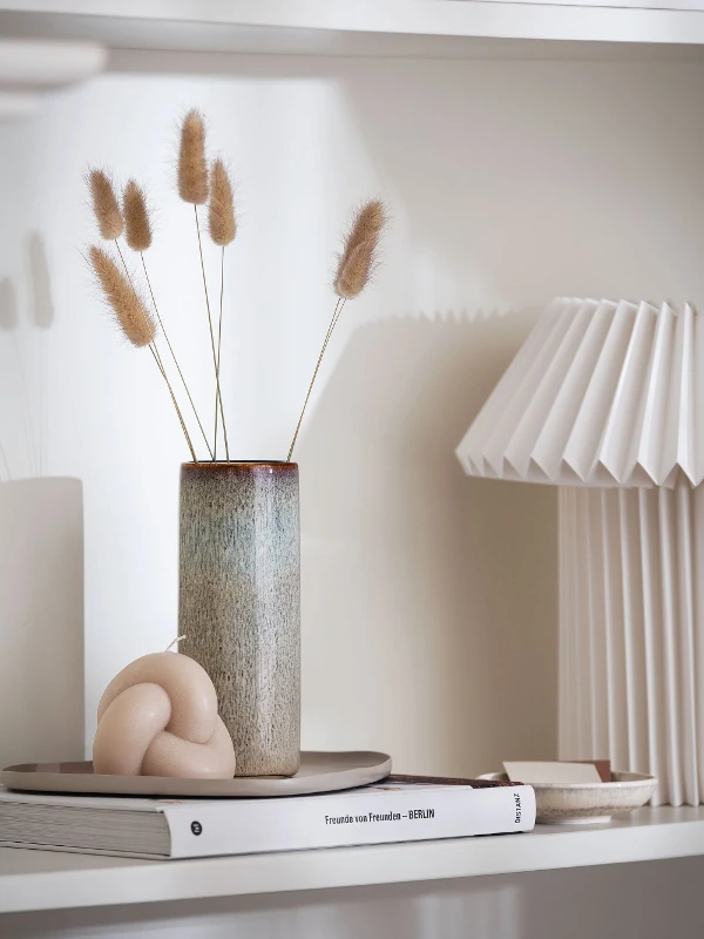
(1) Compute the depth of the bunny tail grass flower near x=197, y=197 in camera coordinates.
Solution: around 1.22m
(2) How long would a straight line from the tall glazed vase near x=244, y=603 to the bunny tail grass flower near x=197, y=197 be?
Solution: around 0.27m
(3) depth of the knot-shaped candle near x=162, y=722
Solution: around 1.14m
